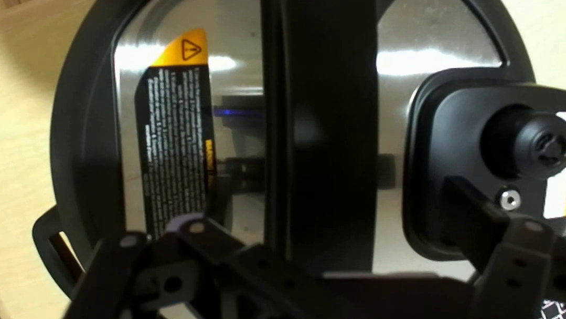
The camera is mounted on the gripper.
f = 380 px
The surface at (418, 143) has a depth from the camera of 17.8 centimetres.
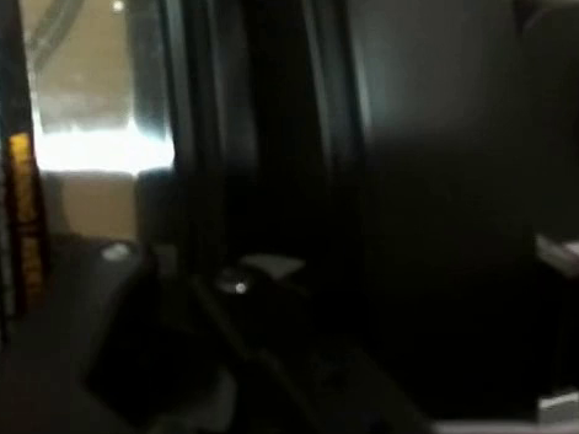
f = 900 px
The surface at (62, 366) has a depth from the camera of 10.6 centimetres.
